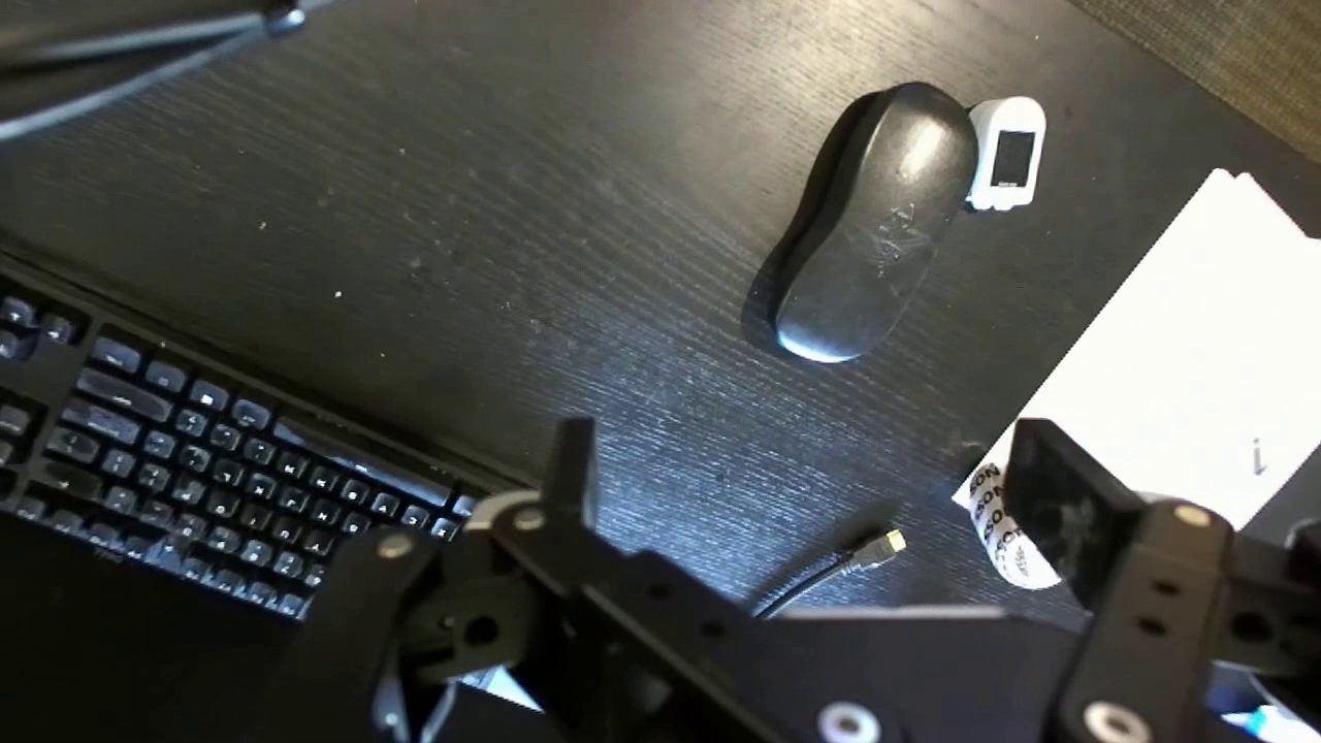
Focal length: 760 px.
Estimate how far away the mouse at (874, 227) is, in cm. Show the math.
Real size ~ 17.1 cm
Opposite edges: (811, 359), (941, 89)
Size in the image = sqrt((941 - 811)**2 + (359 - 89)**2) = 300 px
Depth = focal length * real size / size in the image = 760 * 17.1 / 300 = 43.3 cm
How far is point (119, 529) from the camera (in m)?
0.432
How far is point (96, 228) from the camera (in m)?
0.420
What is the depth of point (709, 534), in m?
0.541
